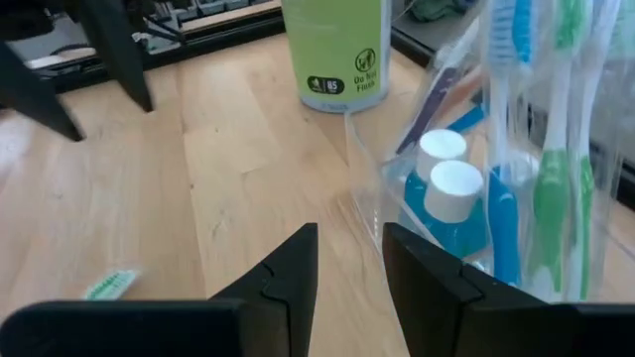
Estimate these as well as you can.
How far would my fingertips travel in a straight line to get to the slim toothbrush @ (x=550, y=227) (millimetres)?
The gap from the gripper tips to the slim toothbrush @ (x=550, y=227) is around 84 mm.
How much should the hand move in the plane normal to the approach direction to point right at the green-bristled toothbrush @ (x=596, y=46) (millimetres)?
Aligning the claw with the green-bristled toothbrush @ (x=596, y=46) in the gripper's own frame takes 81 mm to the right and 60 mm up.
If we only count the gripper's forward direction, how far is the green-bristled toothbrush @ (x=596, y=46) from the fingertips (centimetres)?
To be level with the green-bristled toothbrush @ (x=596, y=46), the gripper must still advance 1.8 cm.
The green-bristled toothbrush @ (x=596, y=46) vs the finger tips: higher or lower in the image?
The green-bristled toothbrush @ (x=596, y=46) is higher in the image.
